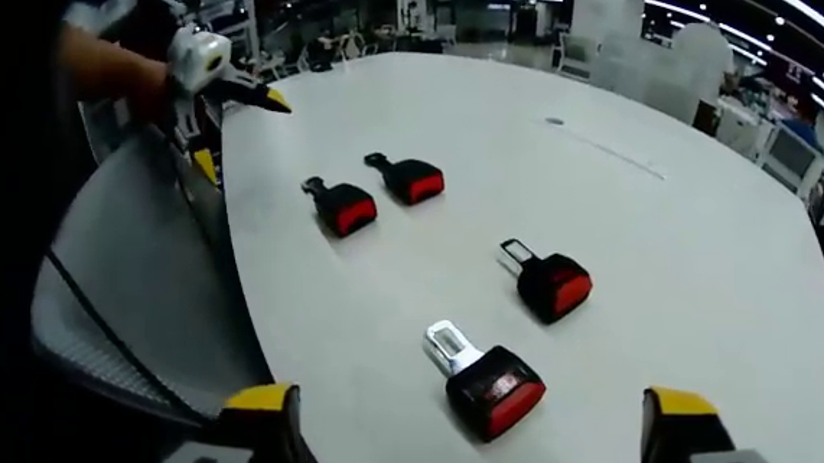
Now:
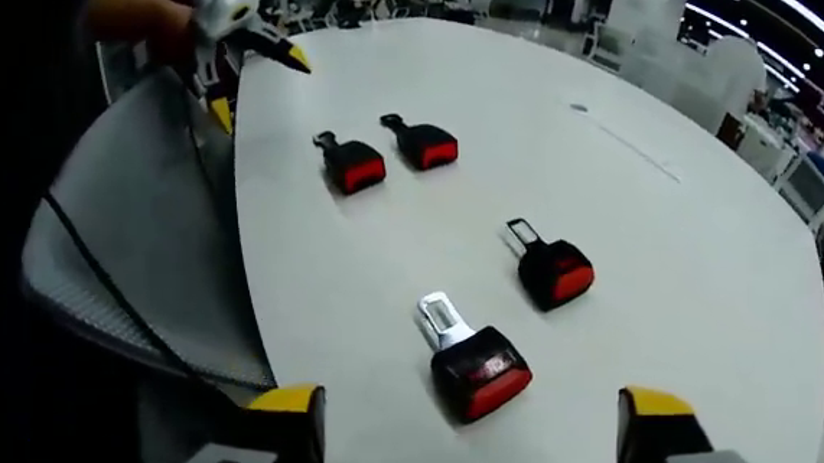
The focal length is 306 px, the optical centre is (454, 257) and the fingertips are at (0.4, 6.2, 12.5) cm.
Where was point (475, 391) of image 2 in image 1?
[492, 409]
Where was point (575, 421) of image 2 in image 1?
[593, 426]
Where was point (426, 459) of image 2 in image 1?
out of view
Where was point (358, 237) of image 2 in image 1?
[358, 277]
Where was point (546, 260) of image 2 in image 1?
[542, 275]
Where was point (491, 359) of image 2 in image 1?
[503, 377]
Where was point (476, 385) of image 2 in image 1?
[491, 403]
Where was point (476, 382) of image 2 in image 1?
[492, 400]
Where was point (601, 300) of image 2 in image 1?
[601, 307]
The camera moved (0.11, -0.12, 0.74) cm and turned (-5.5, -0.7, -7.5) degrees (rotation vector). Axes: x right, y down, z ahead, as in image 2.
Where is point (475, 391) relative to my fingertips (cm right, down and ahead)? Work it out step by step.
In image 1: (492, 409)
Lens distortion: too large to triangulate
Depth by eye: about 16.0 cm
Right of the camera: about 1.2 cm
Down from the camera: about 7.5 cm
Offset = (right, down, depth) - fingertips = (1.2, 7.5, 16.0) - (0.4, 6.2, 12.5) = (0.8, 1.3, 3.5) cm
Would closing now pinch that exact spot? no
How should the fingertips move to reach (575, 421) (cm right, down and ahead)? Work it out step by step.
In image 1: (593, 426)
Lens distortion: too large to triangulate
Depth by eye: about 17.6 cm
Right of the camera: about 8.2 cm
Down from the camera: about 11.3 cm
Offset = (right, down, depth) - fingertips = (8.2, 11.3, 17.6) - (0.4, 6.2, 12.5) = (7.8, 5.1, 5.1) cm
Would closing now pinch that exact spot? no
